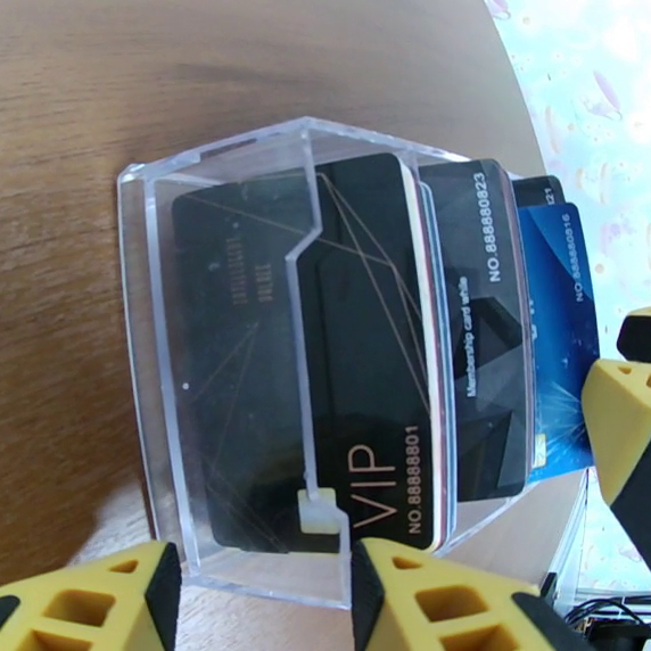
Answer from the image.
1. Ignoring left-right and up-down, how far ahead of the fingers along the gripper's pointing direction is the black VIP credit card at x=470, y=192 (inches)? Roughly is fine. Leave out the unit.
2
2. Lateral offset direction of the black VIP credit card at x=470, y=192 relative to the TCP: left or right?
right
